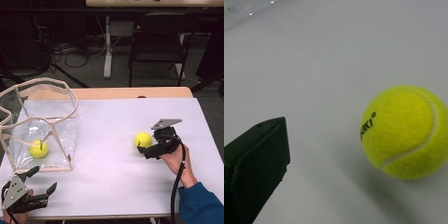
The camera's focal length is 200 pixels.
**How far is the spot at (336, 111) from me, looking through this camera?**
Around 19.9 cm.

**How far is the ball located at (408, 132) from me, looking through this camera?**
Around 11.2 cm.

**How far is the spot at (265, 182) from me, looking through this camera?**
Around 7.5 cm.

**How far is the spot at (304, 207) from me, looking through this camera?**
Around 16.2 cm.

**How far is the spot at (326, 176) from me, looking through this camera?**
Around 17.1 cm.

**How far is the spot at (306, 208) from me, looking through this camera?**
Around 16.1 cm.

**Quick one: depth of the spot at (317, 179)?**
Approximately 17.1 cm.

